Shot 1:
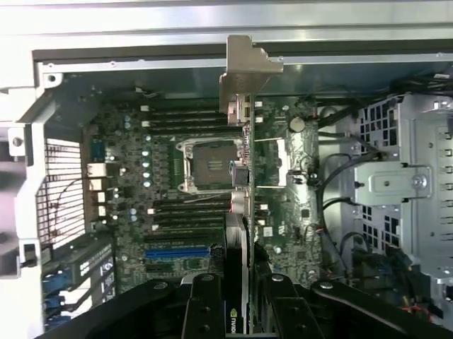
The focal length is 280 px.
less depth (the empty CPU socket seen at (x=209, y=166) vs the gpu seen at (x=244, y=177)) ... the gpu
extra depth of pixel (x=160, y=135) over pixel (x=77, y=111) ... 8.9 cm
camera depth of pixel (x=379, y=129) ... 34.4 cm
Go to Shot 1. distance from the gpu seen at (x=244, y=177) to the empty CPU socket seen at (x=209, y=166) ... 23.1 cm
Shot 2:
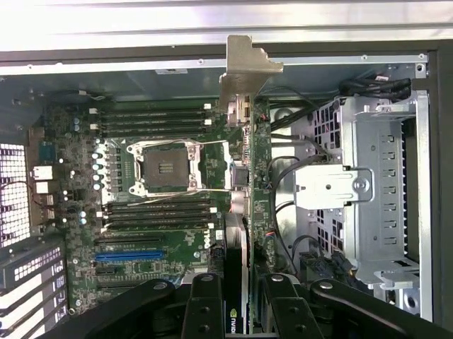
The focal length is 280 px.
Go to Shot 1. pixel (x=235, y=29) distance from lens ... 22.9 cm
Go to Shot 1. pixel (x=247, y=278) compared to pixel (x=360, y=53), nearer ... pixel (x=247, y=278)
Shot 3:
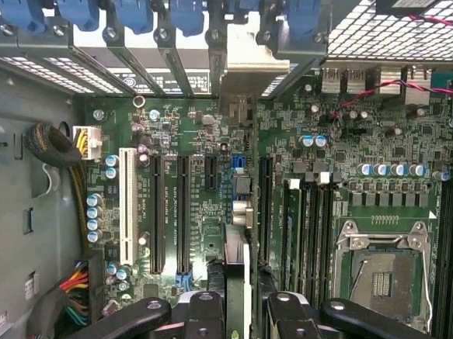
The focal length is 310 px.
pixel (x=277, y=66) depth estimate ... 11.8 cm
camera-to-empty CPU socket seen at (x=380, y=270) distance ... 23.8 cm
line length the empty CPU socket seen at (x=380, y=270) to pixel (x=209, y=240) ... 13.6 cm
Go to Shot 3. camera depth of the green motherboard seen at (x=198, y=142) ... 23.1 cm
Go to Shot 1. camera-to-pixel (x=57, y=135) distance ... 28.7 cm
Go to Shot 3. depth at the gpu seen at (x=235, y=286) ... 12.7 cm
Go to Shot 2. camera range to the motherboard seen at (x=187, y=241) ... 37.9 cm
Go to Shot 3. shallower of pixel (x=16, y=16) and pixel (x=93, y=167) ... pixel (x=16, y=16)
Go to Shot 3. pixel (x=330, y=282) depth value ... 23.9 cm
